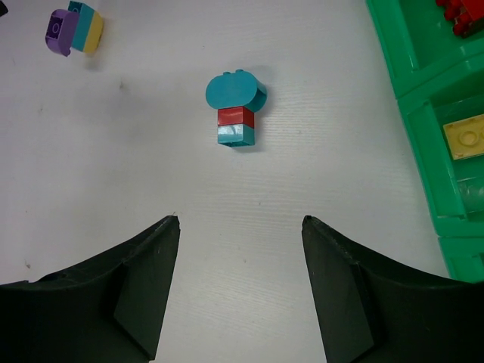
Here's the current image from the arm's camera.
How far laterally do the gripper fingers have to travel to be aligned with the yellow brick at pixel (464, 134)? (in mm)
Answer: Right 189 mm.
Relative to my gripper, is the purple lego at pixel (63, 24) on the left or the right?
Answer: Left.
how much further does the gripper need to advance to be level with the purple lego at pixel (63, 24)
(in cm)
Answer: Approx. 34.2 cm.
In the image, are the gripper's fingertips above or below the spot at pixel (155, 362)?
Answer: Above.
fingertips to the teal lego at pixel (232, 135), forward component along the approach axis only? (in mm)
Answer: Approx. 164 mm.
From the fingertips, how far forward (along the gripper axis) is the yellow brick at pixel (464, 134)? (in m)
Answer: Approx. 0.111 m.
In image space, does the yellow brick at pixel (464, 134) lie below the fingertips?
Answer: No.
